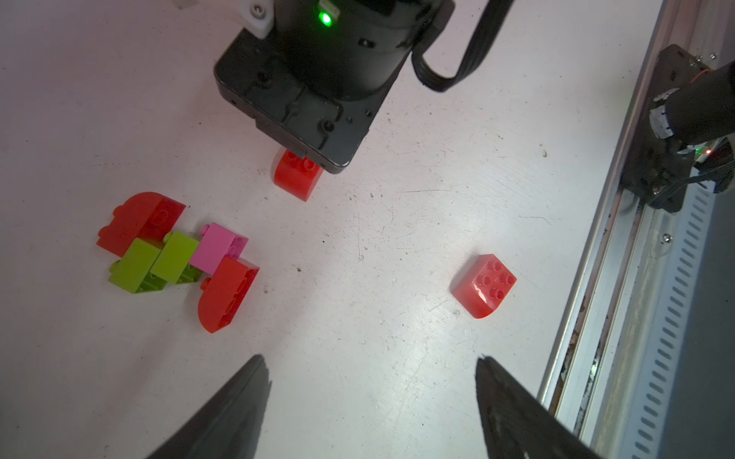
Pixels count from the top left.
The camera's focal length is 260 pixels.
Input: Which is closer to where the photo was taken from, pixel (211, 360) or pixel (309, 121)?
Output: Pixel (309, 121) is closer.
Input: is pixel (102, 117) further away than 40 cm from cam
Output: no
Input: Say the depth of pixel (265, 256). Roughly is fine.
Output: Roughly 22 cm.
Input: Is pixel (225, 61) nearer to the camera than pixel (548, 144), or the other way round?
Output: That would be pixel (225, 61).
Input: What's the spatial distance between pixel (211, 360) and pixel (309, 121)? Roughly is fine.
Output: Just about 19 cm.
